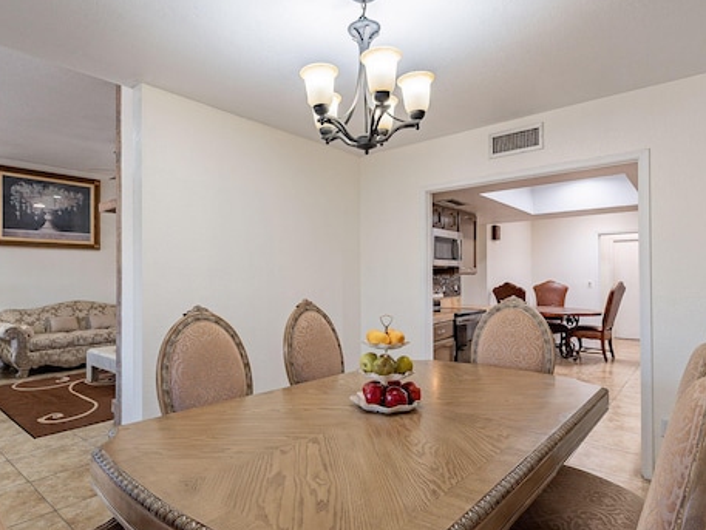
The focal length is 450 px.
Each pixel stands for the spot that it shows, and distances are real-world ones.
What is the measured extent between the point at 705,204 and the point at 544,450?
2.24m

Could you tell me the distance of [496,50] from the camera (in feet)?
7.82

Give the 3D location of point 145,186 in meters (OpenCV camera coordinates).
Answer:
(-1.29, -0.49, 2.71)

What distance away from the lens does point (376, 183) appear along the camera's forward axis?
4.29m

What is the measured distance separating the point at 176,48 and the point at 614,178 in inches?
236

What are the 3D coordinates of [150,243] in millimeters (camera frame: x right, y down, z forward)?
(-1266, -134, 2725)

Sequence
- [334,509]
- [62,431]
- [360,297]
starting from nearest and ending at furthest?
[334,509]
[62,431]
[360,297]

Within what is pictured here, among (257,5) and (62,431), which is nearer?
(257,5)

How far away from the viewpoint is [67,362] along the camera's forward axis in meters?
5.36

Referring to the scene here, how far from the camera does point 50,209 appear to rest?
5833 millimetres

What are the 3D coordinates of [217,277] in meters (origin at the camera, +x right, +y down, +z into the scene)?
(-0.97, 0.09, 3.12)

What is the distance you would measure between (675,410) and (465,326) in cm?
415

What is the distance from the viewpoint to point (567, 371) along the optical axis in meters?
5.82

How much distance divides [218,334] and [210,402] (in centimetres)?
30

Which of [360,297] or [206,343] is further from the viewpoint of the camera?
[360,297]

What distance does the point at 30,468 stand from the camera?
269cm

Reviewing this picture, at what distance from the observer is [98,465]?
1137 millimetres

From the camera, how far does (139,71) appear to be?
2.54m

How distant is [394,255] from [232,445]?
118 inches

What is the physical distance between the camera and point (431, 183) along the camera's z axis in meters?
3.87

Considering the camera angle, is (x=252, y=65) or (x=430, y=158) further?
(x=430, y=158)

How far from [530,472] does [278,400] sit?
0.95m

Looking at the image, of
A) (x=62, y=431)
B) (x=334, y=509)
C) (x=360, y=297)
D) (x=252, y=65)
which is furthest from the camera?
(x=360, y=297)
